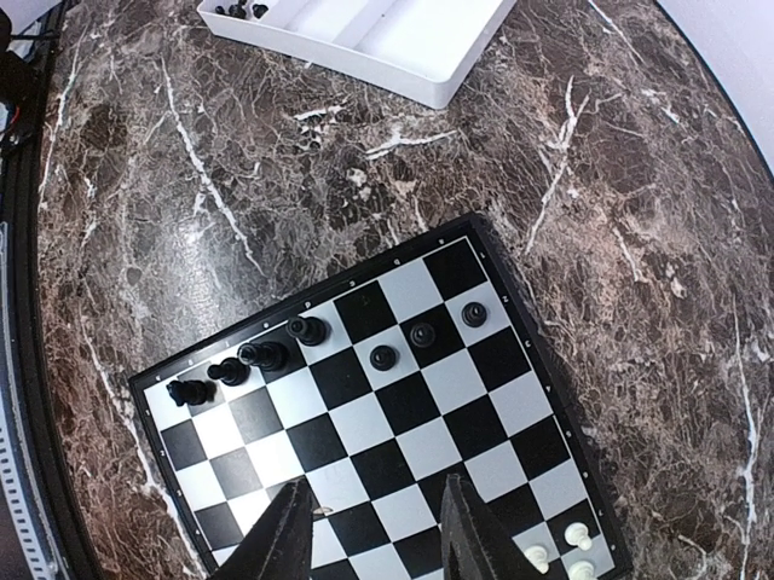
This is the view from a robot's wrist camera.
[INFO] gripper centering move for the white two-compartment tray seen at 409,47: 2.7 centimetres right / 14.0 centimetres up
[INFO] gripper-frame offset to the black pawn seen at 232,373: 9.4 centimetres left / 7.2 centimetres down / 14.6 centimetres forward
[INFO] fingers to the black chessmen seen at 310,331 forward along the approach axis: 15.2 centimetres
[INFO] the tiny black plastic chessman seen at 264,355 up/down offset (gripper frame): 5.3 centimetres down
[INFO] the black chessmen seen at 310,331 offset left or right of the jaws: 4.1 centimetres left
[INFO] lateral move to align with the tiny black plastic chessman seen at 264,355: 6.8 centimetres left
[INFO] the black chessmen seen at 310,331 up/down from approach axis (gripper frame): 4.3 centimetres down
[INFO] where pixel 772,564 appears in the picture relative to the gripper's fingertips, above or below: below
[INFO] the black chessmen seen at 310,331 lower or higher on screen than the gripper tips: higher
